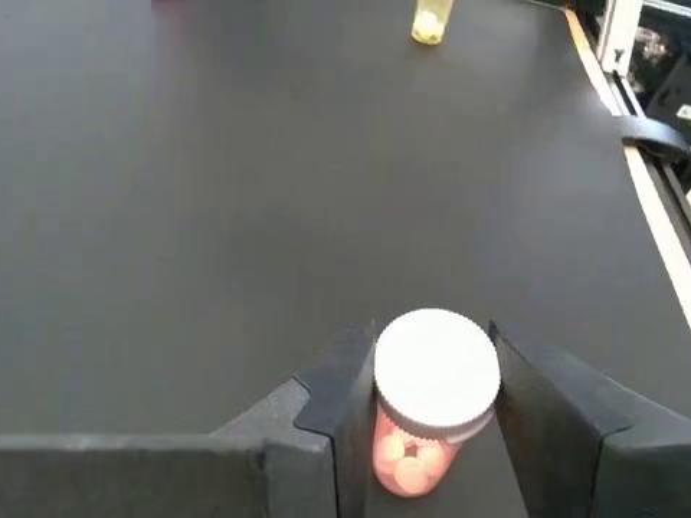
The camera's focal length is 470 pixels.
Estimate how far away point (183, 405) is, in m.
0.15
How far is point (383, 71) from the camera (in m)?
0.32
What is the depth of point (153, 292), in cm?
17.6
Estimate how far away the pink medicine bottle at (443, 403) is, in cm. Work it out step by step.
Physical size ≈ 2.1 cm
Edges: (379, 402), (492, 404)
Size in the image = sqrt((492 - 379)^2 + (404 - 402)^2) = 113 px
Depth = focal length * physical size / size in the image = 470 * 2.1 / 113 = 8.7 cm
